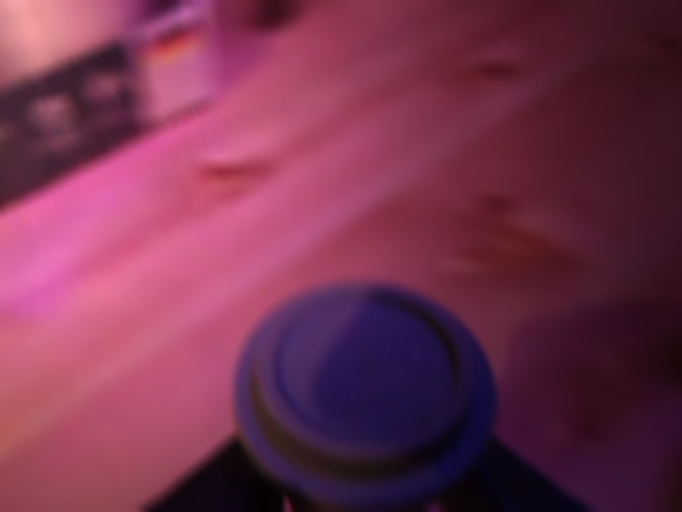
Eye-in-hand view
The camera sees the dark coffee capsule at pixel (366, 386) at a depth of 9.2 cm.
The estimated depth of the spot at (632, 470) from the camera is 25.4 cm.
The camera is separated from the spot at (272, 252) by 30.9 cm.
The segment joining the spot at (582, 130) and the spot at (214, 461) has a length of 31.4 cm.
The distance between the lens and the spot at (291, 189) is 33.4 cm.
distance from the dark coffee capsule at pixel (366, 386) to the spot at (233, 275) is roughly 21.3 cm
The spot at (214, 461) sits 10.7 cm from the camera.
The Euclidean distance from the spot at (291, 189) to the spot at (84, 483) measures 15.4 cm.
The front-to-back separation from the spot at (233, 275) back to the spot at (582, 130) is 7.3 cm.
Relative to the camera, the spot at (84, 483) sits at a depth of 24.0 cm.
